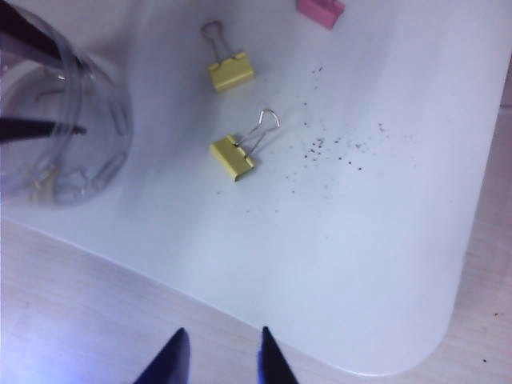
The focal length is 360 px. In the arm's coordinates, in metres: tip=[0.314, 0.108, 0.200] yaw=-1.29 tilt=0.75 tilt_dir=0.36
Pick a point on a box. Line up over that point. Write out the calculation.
Box: pixel (65, 136)
Spot straight below the gripper: (261, 294)
Gap right in the image ≈ -0.129 m
Gap up in the image ≈ 0.095 m
Image right, in the arm's axes = (cos(yaw), sin(yaw)) = (cos(-1.29), sin(-1.29)) = (0.277, -0.961)
Image up, in the arm's axes = (-sin(yaw), cos(yaw)) = (0.961, 0.277)
Move = gap right × image right + gap up × image up = -0.129 × (0.277, -0.961) + 0.095 × (0.961, 0.277) = (0.056, 0.150) m
New position = tip + move = (0.314, 0.108) + (0.056, 0.150) = (0.370, 0.258) m
Distance to move = √(0.056² + 0.150²) = 0.160 m
Lined up to begin with (within 0.02 m)? 0.160 ≥ 0.02, so no
